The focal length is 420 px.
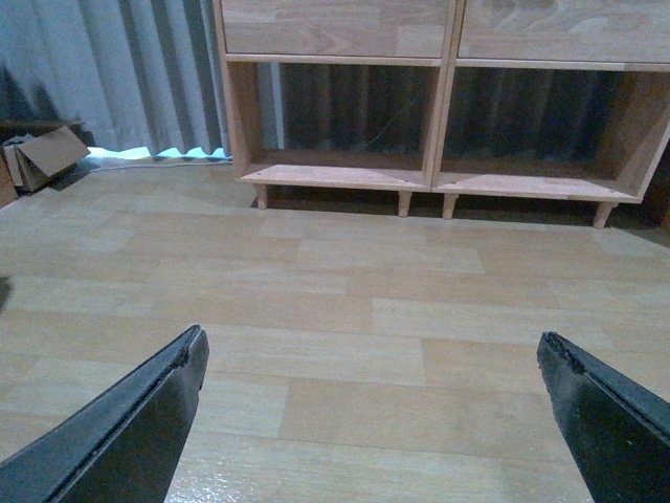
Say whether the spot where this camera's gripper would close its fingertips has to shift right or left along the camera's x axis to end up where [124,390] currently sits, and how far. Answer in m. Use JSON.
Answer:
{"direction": "left", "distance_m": 0.047}

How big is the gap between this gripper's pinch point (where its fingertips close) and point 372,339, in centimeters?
75.7

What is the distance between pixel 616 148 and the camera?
1.355 m

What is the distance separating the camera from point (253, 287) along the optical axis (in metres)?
0.980

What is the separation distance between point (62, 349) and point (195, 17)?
3.960 feet

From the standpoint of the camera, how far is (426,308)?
92.2cm

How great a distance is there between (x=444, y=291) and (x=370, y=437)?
0.423 metres

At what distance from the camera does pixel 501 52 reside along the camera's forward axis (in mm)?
1030

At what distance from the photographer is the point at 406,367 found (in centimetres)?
78.1

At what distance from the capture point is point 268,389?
736 mm

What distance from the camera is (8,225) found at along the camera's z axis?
4.034ft

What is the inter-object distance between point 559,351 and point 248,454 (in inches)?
25.11

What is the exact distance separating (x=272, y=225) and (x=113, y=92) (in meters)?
0.923

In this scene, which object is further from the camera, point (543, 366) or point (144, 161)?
point (144, 161)

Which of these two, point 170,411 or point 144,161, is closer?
point 170,411

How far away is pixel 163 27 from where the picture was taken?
1.490 metres

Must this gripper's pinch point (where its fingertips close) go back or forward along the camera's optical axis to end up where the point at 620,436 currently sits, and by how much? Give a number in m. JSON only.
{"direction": "back", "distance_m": 0.026}

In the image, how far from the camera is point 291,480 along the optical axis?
0.604 meters

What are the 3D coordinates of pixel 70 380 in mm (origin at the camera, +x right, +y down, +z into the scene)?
(-474, 224, 743)

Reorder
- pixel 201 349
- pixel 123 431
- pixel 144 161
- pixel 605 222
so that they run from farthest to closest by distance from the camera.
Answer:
1. pixel 144 161
2. pixel 605 222
3. pixel 201 349
4. pixel 123 431

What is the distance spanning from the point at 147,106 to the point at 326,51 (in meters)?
0.910

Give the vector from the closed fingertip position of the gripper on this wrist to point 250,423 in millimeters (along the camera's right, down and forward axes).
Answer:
(-146, 252, 577)

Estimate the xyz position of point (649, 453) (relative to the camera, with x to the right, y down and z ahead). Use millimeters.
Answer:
(53, 33, 70)

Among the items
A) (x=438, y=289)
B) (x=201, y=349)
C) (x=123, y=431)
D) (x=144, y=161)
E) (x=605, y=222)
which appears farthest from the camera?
(x=144, y=161)

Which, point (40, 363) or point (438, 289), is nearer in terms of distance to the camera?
point (40, 363)

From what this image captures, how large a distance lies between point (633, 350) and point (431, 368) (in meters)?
0.413

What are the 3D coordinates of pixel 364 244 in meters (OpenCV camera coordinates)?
(0.084, -0.032, 1.156)
